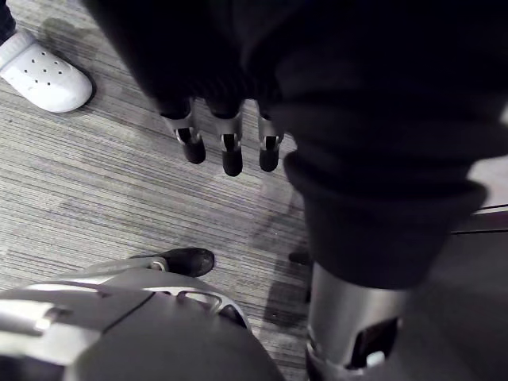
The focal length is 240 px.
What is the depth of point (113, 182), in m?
0.50
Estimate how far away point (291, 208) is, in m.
0.63
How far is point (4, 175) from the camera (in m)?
0.44
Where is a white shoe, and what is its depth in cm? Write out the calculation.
Pixel: (44, 71)
Edge pixels: (26, 98), (57, 56)
Size in the image = sqrt((57 - 26)^2 + (98 - 56)^2) = 52 px
Actual size ≈ 9.7 cm
Depth = focal length * actual size / size in the image = 240 * 9.7 / 52 = 44.8 cm
